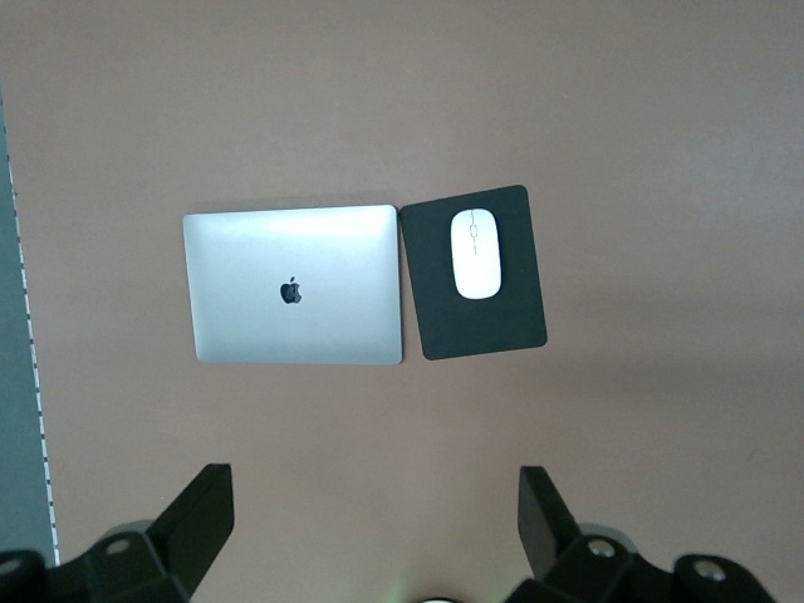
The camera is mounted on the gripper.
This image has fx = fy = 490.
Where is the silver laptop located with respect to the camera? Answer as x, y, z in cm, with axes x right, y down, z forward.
[-15.1, -2.9, 66.2]
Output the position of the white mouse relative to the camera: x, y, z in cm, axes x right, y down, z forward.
[8.7, -7.6, 60.7]
